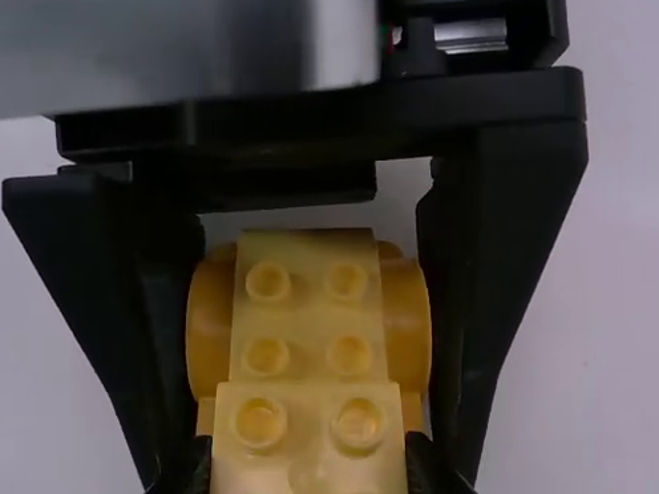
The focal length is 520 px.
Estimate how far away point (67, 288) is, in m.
0.095
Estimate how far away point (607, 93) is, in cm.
19.5
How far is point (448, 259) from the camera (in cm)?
9.8
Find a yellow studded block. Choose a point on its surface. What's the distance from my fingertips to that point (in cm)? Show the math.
Where the fingertips would meet: pixel (312, 464), depth ≈ 9.5 cm
Yellow studded block: pixel (308, 489), depth ≈ 8.3 cm
Ahead = object depth - fingertip depth = 8.3 - 9.5 = -1.2 cm
Right of the fingertips ≈ -0.1 cm
Down from the fingertips ≈ 0.0 cm
Straight-line distance = sqrt(ahead^2 + right^2 + down^2) = sqrt((-1.2)^2 + (-0.1)^2 + 0.0^2) = 1.2 cm
